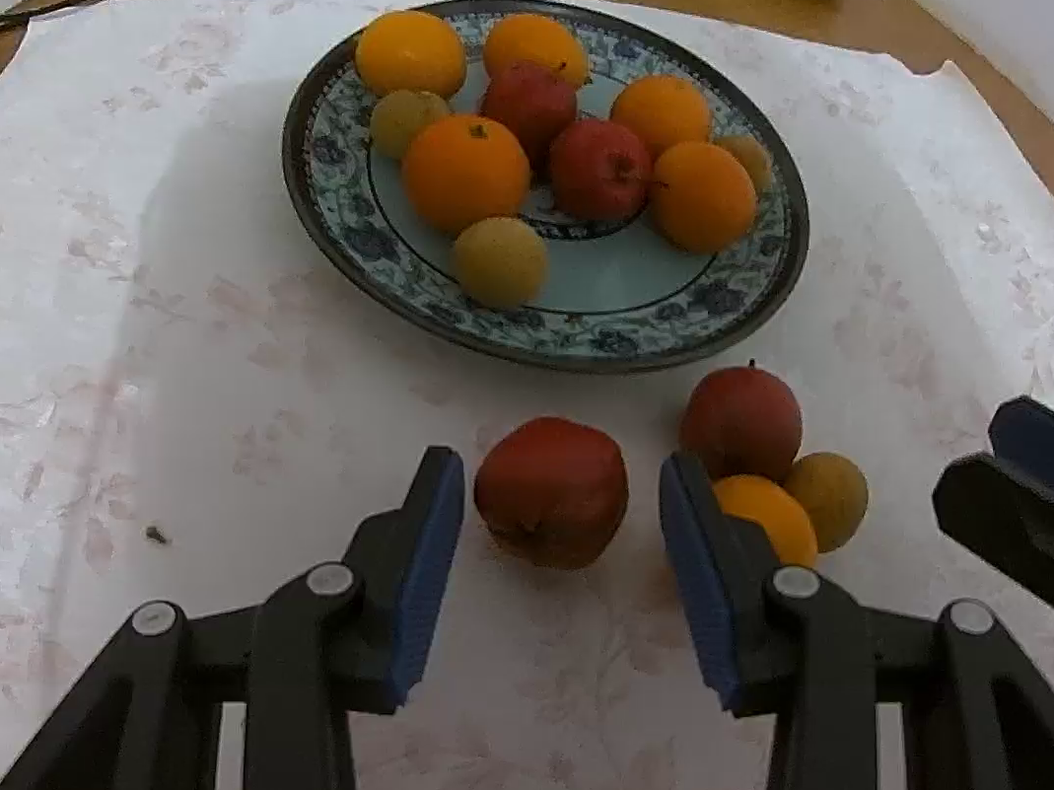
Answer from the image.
<question>What's the red apple's width, in cm?</question>
<answer>3.2 centimetres</answer>
<question>Checking: how far is the red apple located at (x=551, y=491) from the plate located at (x=711, y=305)?
A) 8.3 centimetres
B) 13.2 centimetres</question>
<answer>A</answer>
<question>Looking at this photo, what's the depth of the red apple?
A) 11.5 centimetres
B) 23.8 centimetres
C) 16.5 centimetres</question>
<answer>A</answer>
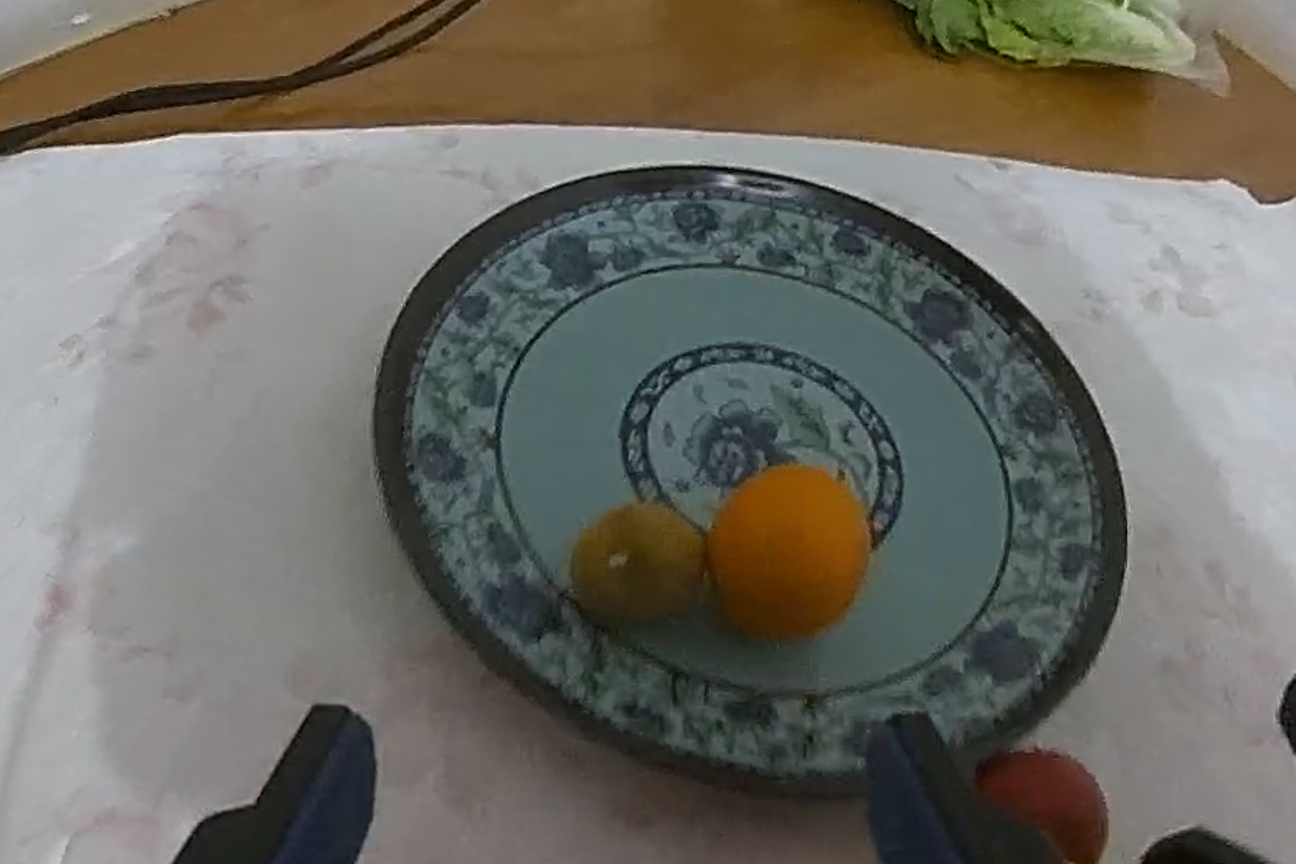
<question>What's the greenish fruit's width?
A) 2.6 centimetres
B) 1.0 centimetres
C) 0.6 centimetres
D) 1.6 centimetres</question>
<answer>A</answer>
<question>Checking: how far is the greenish fruit located at (x=635, y=562) from the cloth located at (x=5, y=508)?
A) 7.2 centimetres
B) 3.5 centimetres
C) 14.5 centimetres
D) 29.4 centimetres</question>
<answer>C</answer>
<question>Looking at this photo, what's the depth of the greenish fruit?
A) 8.3 centimetres
B) 17.4 centimetres
C) 36.6 centimetres</question>
<answer>B</answer>
